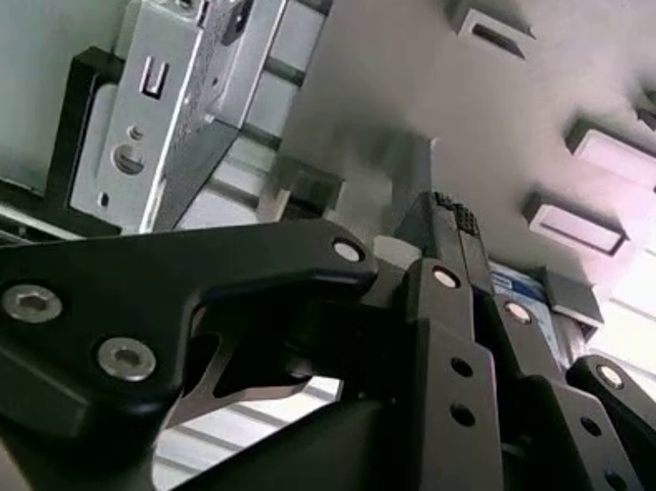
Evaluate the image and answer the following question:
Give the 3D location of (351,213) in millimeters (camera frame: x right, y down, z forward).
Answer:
(14, -18, 381)

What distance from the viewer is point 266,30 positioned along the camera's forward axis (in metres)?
0.34

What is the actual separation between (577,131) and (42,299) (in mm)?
314

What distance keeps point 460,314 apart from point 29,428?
6.8cm

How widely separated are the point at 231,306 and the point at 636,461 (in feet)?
0.23

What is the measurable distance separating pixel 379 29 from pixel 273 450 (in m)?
0.29

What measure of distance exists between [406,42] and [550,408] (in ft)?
0.89

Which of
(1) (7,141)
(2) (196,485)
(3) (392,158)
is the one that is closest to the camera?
(2) (196,485)

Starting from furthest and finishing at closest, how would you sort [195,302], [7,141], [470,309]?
[7,141], [470,309], [195,302]

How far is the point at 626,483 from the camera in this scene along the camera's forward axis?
3.20 inches

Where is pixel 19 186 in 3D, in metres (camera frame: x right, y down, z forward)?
(-0.099, -0.019, 0.222)

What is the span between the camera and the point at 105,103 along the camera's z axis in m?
0.19

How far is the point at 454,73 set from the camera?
13.24 inches

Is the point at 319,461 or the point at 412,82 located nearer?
the point at 319,461

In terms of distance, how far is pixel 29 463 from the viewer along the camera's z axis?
0.07m

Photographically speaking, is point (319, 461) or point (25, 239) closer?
point (319, 461)

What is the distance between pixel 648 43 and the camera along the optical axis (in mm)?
317

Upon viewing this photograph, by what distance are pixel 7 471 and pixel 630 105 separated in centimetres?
33.6

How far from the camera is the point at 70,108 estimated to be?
195mm

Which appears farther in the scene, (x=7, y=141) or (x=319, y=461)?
(x=7, y=141)

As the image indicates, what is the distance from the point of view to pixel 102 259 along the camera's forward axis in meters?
0.09

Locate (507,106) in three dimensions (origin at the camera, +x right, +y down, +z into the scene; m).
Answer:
(0.094, -0.073, 0.340)

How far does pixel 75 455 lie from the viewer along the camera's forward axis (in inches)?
2.92
